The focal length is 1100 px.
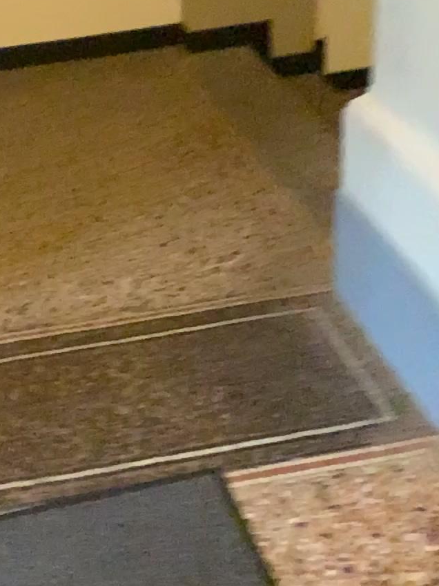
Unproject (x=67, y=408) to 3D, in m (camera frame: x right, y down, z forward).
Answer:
(-0.34, 0.26, 2.45)

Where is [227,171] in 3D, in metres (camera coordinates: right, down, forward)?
(0.03, -0.39, 3.54)

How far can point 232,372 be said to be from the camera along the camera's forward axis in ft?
8.35

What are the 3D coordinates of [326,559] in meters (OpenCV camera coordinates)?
(0.19, 0.48, 2.01)

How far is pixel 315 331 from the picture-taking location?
268 centimetres

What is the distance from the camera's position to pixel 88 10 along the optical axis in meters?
4.55

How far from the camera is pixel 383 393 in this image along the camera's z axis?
244 cm

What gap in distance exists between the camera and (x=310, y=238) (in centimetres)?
311

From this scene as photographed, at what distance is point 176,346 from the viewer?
2656 mm

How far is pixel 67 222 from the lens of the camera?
328 cm

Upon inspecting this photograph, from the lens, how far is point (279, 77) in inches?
169

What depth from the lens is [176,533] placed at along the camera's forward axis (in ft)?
6.86
